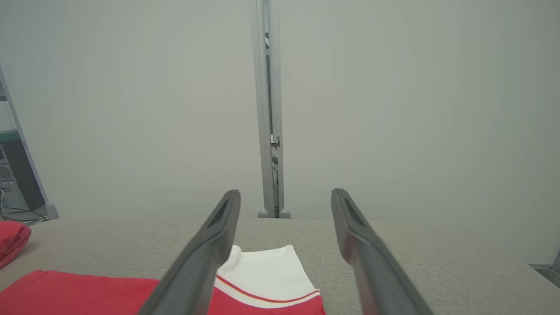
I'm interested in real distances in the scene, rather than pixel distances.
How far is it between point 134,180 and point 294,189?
0.569 metres

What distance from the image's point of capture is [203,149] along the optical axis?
2.441ft

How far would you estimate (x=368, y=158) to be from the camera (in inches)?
27.13

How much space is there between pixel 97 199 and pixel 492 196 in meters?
1.344

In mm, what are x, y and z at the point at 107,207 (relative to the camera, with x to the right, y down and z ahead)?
(-656, 189, 848)

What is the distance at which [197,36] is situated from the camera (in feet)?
2.086

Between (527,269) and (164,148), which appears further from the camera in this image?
(164,148)

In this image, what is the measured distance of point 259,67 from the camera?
2.116ft

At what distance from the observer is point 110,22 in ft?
2.096

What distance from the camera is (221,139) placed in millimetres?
728

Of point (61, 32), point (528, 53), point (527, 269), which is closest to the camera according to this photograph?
point (527, 269)

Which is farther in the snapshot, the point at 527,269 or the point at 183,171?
the point at 183,171

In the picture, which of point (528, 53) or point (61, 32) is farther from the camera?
point (61, 32)

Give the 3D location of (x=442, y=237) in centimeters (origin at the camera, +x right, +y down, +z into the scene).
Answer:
(31.2, 15.3, 42.4)

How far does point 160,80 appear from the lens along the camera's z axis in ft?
2.241

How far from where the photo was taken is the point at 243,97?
682 millimetres

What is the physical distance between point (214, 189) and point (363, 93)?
1.865ft

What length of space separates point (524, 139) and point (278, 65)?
0.719 metres

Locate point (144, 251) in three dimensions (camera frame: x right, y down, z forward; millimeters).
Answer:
(-234, 164, 389)

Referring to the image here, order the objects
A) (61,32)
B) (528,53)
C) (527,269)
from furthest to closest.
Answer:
(61,32) → (528,53) → (527,269)

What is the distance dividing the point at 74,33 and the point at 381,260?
971 mm

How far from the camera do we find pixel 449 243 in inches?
15.88

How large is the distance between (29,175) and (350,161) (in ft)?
4.001
